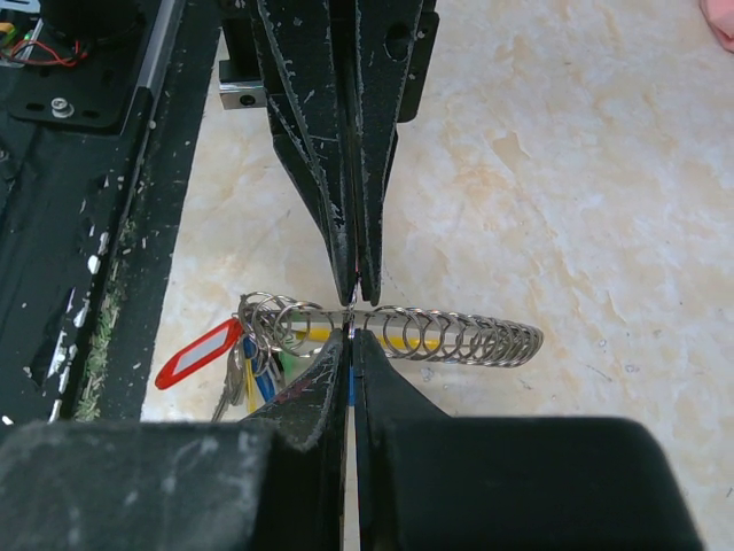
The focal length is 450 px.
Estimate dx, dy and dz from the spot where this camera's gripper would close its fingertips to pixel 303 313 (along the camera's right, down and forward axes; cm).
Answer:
(-2.0, -0.7, 1.7)

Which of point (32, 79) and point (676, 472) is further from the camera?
point (32, 79)

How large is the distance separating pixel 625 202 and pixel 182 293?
0.344m

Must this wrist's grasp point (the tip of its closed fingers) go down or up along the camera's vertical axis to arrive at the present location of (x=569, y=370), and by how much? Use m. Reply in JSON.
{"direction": "down", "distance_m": 0.040}

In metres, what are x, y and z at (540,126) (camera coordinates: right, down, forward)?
(0.149, -0.131, 0.383)

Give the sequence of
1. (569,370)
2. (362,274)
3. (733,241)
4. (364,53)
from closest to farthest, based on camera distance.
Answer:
1. (364,53)
2. (362,274)
3. (569,370)
4. (733,241)

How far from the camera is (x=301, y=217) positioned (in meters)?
0.312

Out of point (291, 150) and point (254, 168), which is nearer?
point (291, 150)

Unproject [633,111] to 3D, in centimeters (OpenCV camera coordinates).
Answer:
(24.6, -15.4, 41.0)

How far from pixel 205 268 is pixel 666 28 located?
0.528 meters

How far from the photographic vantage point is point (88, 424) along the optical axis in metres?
0.034

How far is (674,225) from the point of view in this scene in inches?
14.28

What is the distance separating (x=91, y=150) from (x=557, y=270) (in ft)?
1.109

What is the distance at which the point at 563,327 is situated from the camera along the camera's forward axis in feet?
1.016

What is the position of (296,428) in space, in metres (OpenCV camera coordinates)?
(-0.011, 0.024, 0.071)

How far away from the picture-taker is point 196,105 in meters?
0.351

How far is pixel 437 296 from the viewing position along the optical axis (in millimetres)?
304

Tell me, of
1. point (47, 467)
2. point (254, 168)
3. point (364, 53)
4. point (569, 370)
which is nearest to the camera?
point (47, 467)

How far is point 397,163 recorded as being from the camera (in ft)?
1.128

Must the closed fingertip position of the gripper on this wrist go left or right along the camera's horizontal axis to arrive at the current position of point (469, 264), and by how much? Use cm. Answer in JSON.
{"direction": "right", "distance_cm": 7.6}

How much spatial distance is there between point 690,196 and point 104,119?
0.463m

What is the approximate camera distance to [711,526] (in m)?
0.271

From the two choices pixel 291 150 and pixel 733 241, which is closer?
pixel 291 150

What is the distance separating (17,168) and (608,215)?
16.67 inches

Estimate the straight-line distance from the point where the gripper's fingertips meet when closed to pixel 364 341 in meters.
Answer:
0.019

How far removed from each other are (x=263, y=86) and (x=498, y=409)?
22.6 centimetres

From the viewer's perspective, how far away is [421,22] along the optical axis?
0.478 feet
